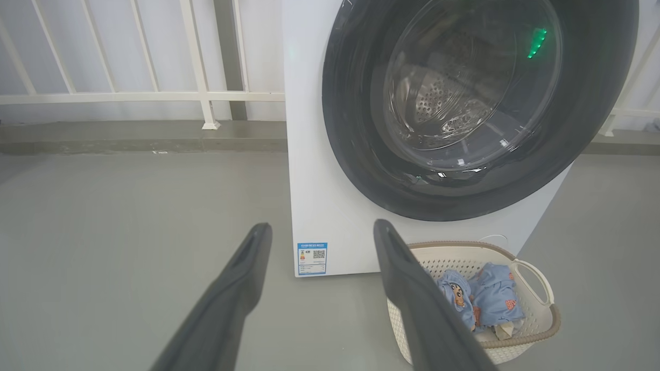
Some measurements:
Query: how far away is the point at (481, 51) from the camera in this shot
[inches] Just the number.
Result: 17.4
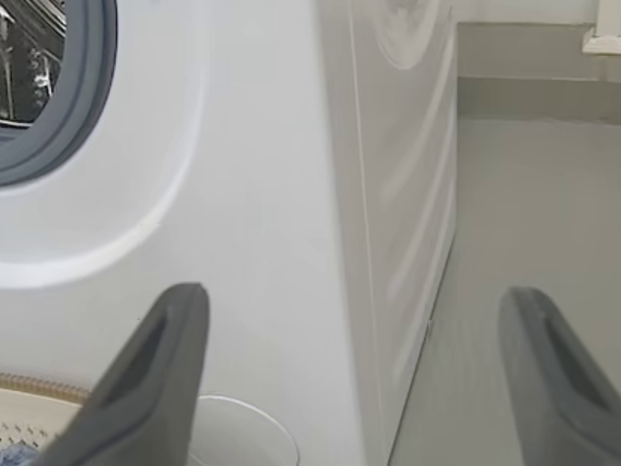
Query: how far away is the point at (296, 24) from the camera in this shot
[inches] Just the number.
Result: 15.1
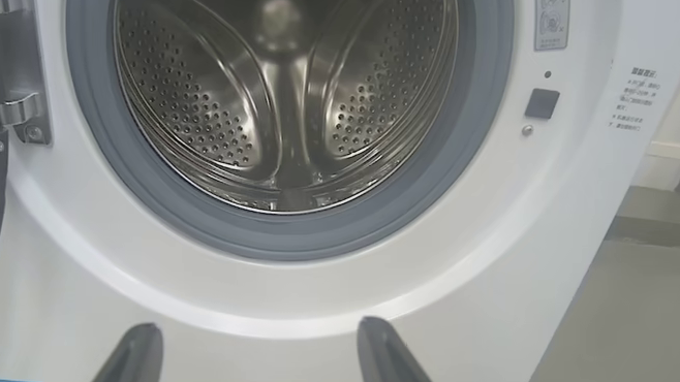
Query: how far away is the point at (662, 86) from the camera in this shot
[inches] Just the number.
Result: 17.2
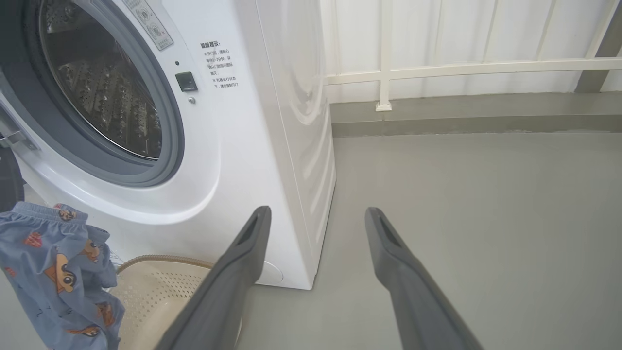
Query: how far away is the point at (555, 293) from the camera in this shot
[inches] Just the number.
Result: 17.9
